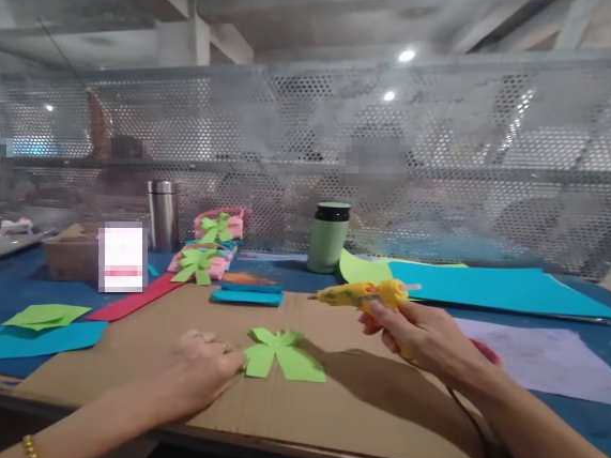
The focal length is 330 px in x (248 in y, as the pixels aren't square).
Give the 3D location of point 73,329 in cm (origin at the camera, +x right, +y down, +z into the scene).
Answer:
(-31.3, 17.7, 38.1)

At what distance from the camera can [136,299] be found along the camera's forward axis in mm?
500

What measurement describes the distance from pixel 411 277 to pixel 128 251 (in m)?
0.544

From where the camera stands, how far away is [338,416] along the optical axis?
0.287 metres

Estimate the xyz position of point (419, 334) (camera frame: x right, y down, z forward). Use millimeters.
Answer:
(101, 126, 308)

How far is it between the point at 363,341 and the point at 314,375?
0.347ft

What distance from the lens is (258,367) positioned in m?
0.349

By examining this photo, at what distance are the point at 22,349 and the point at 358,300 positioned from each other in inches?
15.99

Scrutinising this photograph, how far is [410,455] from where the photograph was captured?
0.259 metres

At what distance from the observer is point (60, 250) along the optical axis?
0.525 metres

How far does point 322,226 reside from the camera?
0.692 m

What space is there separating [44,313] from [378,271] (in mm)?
614

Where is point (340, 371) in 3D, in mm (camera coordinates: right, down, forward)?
(41, 213, 364)

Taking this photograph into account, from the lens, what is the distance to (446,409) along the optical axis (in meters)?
0.314

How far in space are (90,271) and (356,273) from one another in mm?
519

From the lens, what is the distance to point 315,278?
0.680 m

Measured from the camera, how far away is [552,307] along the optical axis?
23.33 inches
